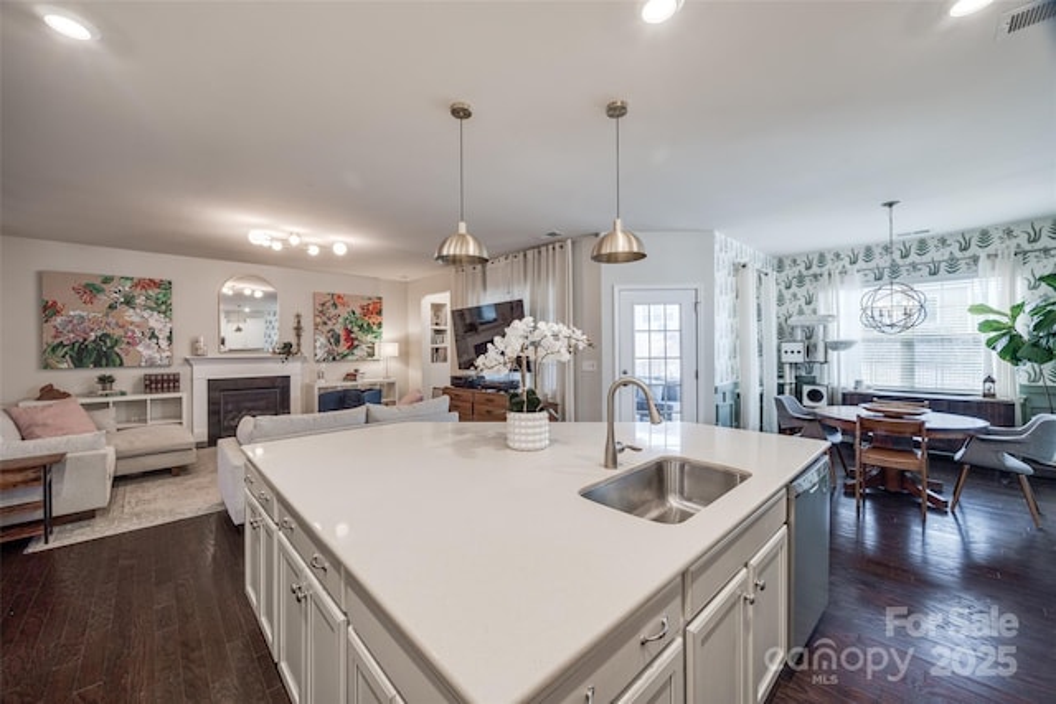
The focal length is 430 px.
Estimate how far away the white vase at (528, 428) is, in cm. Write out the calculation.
Endpoints: (505, 431), (550, 431)
Real size ≈ 20.4 cm
Size in pixels = 550 − 505 = 45 px
Depth = focal length × real size / size in pixels = 430 × 20.4 / 45 = 194.9 cm
